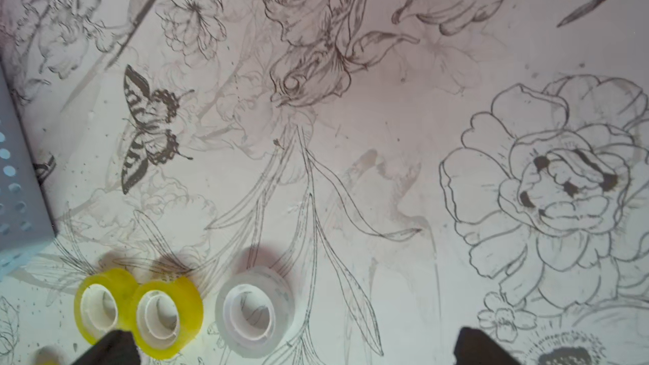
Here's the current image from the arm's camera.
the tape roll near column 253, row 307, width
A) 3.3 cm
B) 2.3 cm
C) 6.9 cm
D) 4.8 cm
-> D
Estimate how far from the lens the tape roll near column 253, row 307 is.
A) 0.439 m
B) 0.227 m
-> B
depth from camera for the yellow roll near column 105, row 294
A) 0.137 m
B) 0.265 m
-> B
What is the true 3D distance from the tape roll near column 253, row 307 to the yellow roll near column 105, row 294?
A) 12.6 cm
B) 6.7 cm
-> A
